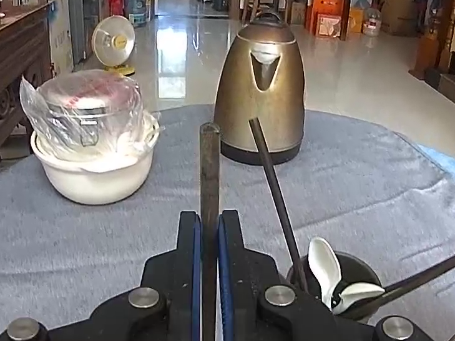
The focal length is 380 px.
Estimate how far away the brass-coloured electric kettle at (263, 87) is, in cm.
60.5
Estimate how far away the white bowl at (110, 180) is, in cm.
51.2
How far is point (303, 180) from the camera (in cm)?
57.2
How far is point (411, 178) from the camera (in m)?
0.574
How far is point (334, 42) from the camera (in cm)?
376.6
